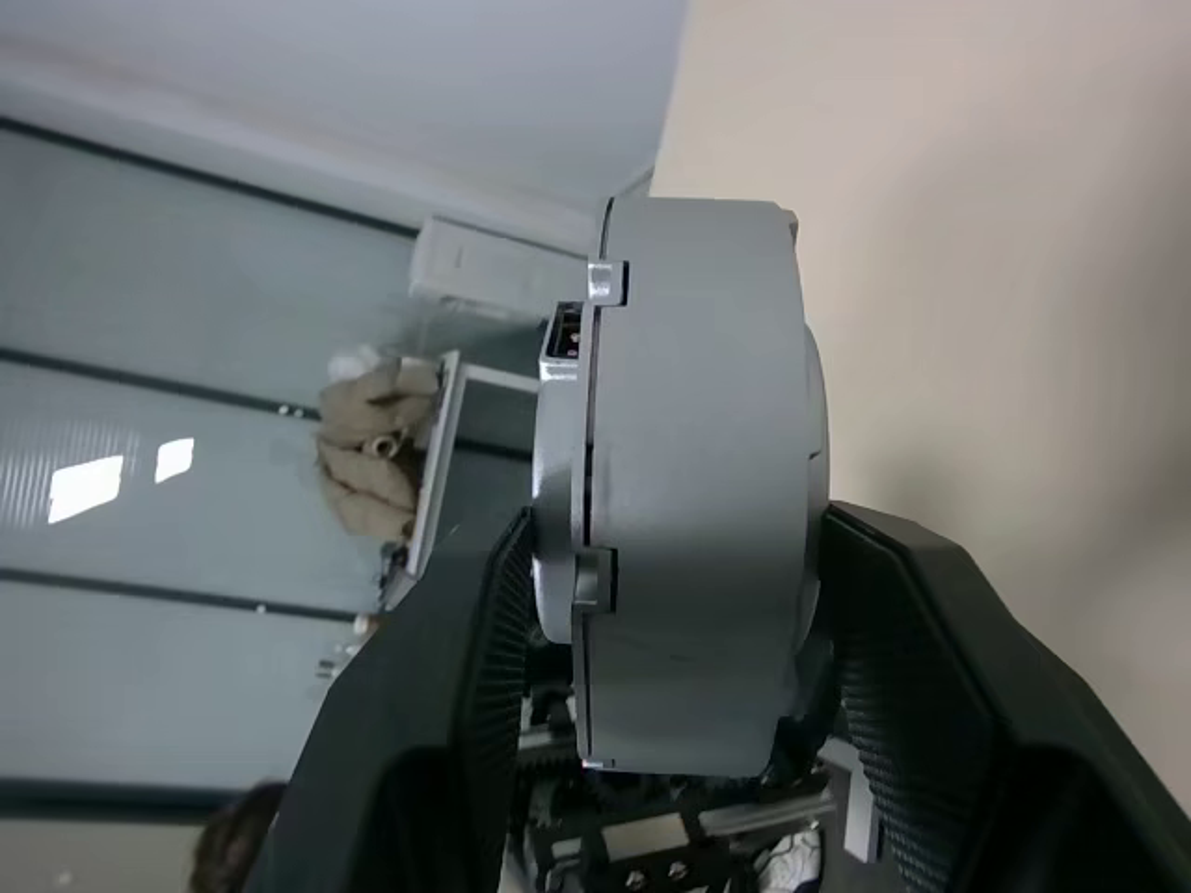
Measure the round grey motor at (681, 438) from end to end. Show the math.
Actual size ≈ 8.3 cm
Endpoints: (681, 199), (681, 773)
Apparent size = 773 - 199 = 574 px
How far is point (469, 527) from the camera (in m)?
0.087
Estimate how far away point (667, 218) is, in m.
0.105
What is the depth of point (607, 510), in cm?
8.4
